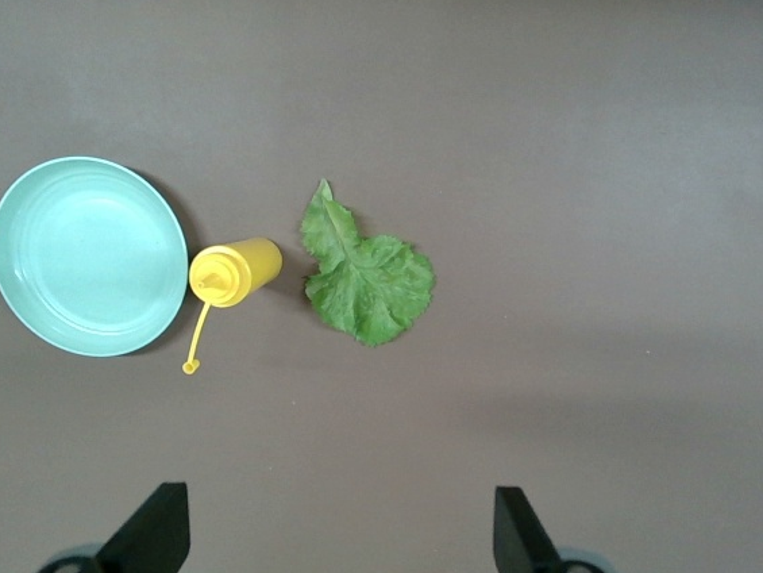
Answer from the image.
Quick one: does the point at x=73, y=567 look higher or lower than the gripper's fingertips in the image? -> lower
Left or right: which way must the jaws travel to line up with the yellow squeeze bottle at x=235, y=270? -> left
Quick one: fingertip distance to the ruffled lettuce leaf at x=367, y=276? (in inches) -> 14.8 inches
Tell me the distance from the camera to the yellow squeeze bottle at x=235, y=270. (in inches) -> 15.4 inches
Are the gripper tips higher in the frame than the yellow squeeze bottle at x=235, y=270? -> no
